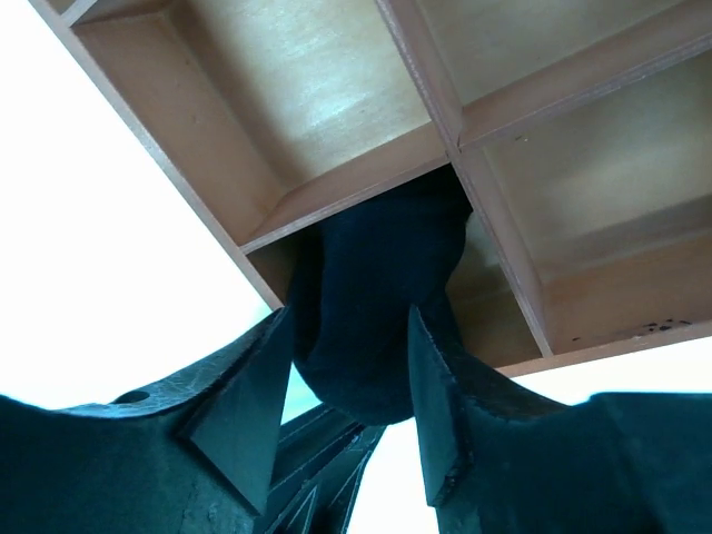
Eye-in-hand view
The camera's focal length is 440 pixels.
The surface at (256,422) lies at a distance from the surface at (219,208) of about 8.5 cm.
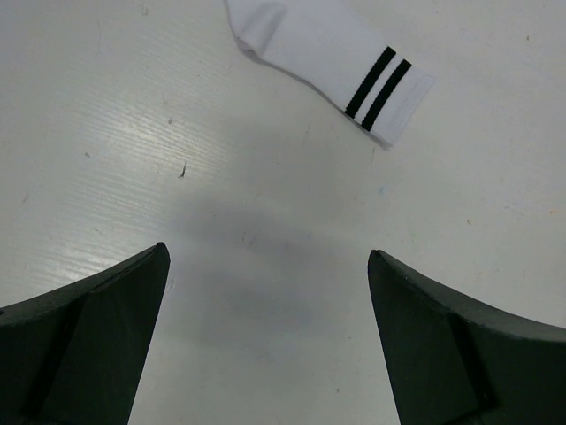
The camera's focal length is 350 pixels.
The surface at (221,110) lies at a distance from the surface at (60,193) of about 13.5 cm.
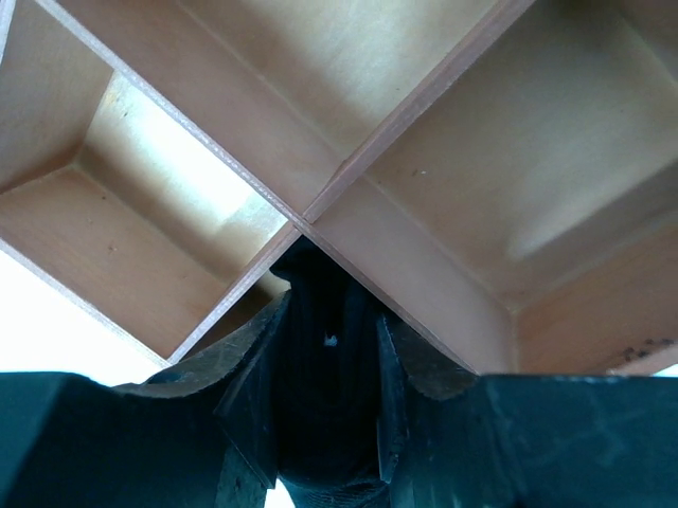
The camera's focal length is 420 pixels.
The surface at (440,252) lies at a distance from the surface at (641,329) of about 6.3 cm.
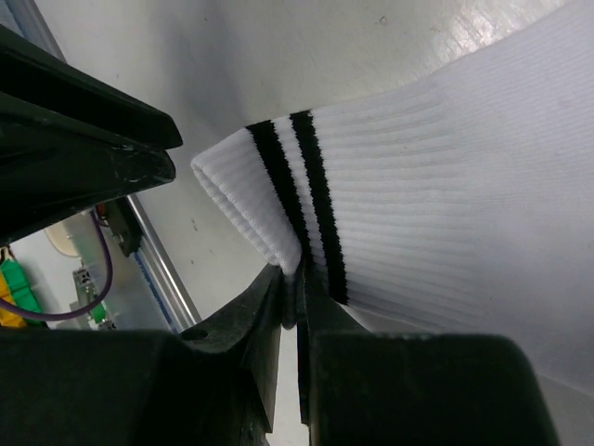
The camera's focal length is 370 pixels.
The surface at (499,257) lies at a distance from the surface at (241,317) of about 6.5 cm.
